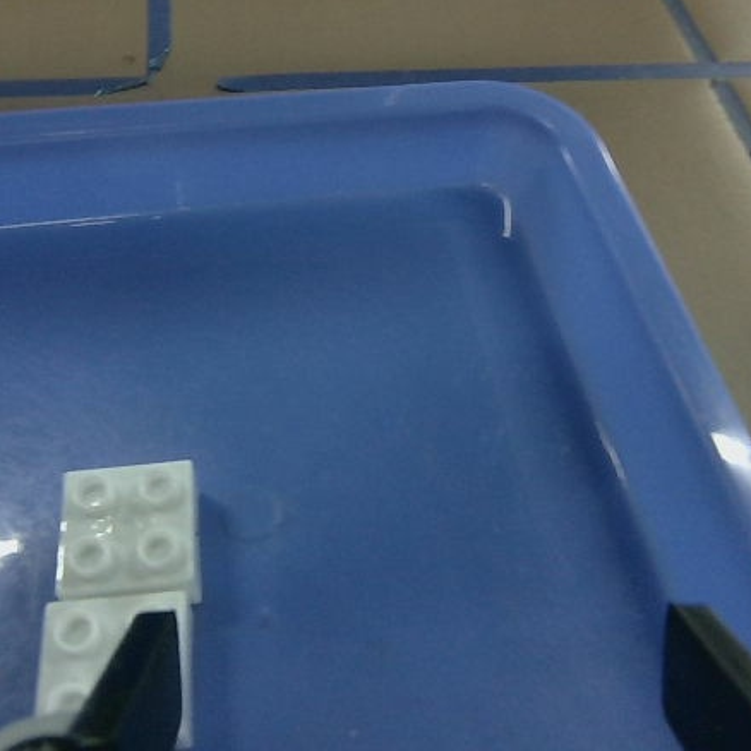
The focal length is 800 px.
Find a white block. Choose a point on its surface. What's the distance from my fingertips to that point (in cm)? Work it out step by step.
Where the fingertips would meet: at (417, 626), depth ≈ 16.0 cm
White block: at (127, 540), depth ≈ 19.6 cm
Ahead = object depth - fingertip depth = 19.6 - 16.0 = 3.6 cm
Right of the fingertips ≈ -6.8 cm
Down from the fingertips ≈ -0.8 cm
Total distance = sqrt(ahead^2 + right^2 + down^2) = sqrt(3.6^2 + (-6.8)^2 + (-0.8)^2) = 7.7 cm
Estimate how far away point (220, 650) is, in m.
0.202
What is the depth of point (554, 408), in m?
0.249
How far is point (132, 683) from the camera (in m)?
0.120
